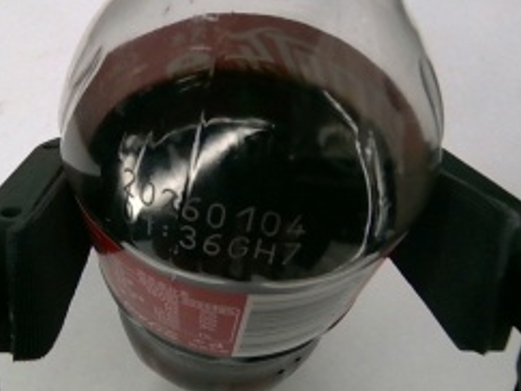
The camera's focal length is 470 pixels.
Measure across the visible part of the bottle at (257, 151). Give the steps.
Physical span: about 6.7 cm
Endpoints: (63, 151), (440, 151)
Span in pixels = 440 - 63 = 377 px
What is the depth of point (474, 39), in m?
0.314
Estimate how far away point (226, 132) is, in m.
0.067
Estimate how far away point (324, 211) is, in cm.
6.9
